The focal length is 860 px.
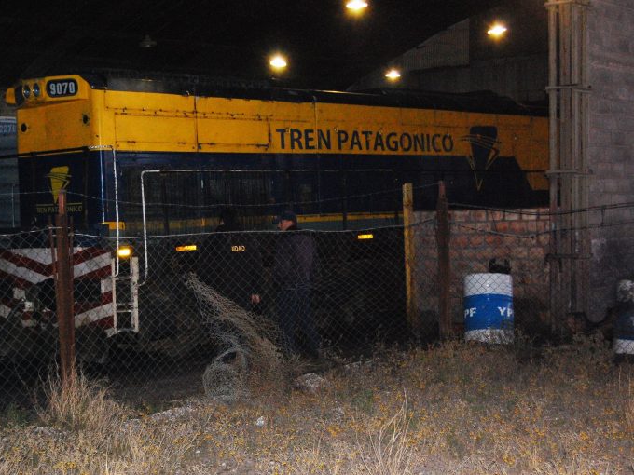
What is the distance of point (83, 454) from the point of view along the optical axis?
564 cm

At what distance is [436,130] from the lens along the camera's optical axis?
1496 cm

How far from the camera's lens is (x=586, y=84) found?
10551 mm

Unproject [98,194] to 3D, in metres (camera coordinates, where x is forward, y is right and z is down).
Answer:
(10.26, -2.61, -0.52)

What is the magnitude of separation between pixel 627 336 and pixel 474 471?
167 inches

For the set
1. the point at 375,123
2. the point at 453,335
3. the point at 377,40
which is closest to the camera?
the point at 453,335

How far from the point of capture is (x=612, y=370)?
8.38m

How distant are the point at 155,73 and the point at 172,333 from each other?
13144 millimetres

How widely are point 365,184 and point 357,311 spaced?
2222mm

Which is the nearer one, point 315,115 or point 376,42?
point 315,115

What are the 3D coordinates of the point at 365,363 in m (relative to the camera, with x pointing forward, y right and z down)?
(8.86, 0.50, 1.30)

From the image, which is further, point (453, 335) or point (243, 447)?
point (453, 335)

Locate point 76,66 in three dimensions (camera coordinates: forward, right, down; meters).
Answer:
(20.79, -5.81, -4.14)

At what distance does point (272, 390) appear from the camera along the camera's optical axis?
7601 mm

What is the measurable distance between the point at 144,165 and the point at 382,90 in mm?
5213

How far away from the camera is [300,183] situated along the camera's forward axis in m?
12.5

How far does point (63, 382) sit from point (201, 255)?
153 inches

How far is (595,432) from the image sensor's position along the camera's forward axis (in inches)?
244

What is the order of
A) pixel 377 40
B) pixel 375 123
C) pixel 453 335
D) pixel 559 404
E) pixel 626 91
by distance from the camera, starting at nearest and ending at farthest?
pixel 559 404
pixel 453 335
pixel 626 91
pixel 375 123
pixel 377 40

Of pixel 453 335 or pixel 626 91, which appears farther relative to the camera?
pixel 626 91

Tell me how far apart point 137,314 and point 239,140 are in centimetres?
317

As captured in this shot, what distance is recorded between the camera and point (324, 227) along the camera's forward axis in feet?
41.7

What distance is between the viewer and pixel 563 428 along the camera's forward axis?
6368 mm
